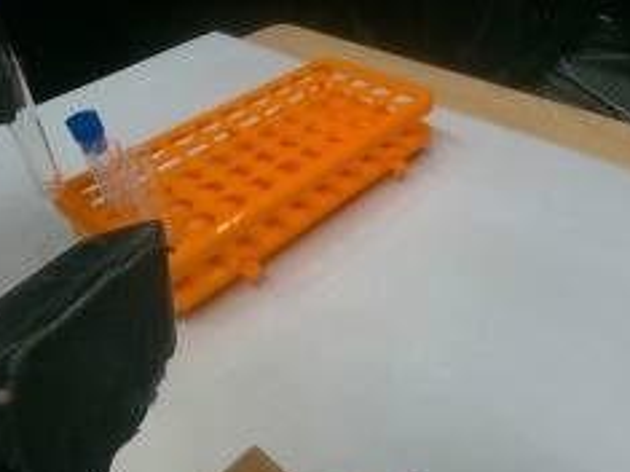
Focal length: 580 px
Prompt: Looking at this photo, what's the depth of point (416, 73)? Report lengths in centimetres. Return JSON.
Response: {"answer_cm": 59.2}

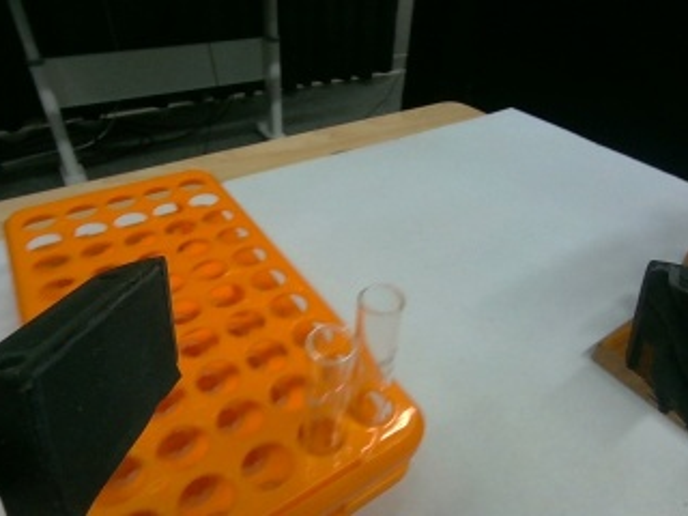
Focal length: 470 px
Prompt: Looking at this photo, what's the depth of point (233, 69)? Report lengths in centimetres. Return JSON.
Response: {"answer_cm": 172.4}

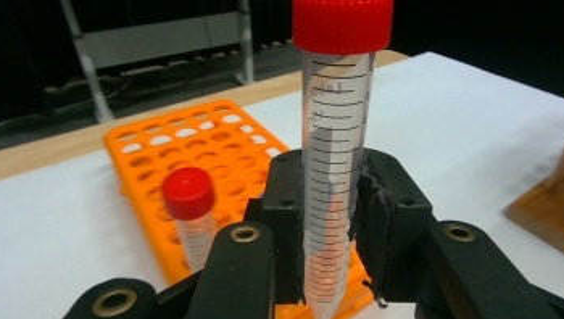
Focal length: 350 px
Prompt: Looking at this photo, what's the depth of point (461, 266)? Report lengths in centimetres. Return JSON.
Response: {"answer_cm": 5.9}

